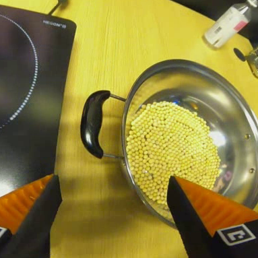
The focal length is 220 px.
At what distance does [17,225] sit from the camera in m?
0.086

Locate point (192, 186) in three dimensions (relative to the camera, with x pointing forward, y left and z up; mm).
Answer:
(139, -43, -46)

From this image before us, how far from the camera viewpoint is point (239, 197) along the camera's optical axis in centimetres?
28.5

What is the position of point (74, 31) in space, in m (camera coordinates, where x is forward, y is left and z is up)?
(0.263, 0.076, 0.152)

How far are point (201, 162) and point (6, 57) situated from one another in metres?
0.308

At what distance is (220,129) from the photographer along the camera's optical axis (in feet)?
1.130

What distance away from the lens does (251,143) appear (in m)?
0.320

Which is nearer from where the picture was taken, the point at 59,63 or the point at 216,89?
the point at 59,63

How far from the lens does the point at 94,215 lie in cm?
22.6

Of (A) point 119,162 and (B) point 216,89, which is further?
(B) point 216,89

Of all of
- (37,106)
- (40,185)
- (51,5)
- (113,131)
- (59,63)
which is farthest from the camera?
(51,5)

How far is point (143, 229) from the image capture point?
9.63 inches

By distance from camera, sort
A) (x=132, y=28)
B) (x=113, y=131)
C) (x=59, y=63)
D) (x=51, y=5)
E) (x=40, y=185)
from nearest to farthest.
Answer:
(x=40, y=185), (x=59, y=63), (x=113, y=131), (x=51, y=5), (x=132, y=28)

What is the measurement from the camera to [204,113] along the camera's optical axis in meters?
0.345

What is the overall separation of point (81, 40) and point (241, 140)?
33.1cm

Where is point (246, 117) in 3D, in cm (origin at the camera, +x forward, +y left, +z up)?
(32.5, -19.8, 1.5)

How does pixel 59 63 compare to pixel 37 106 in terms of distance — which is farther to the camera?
pixel 59 63

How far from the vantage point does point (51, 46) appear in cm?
23.7

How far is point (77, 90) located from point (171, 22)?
350 mm

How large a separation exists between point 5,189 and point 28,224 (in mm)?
95

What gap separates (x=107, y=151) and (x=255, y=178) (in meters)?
0.234

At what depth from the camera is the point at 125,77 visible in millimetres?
330

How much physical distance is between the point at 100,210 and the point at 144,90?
176 millimetres
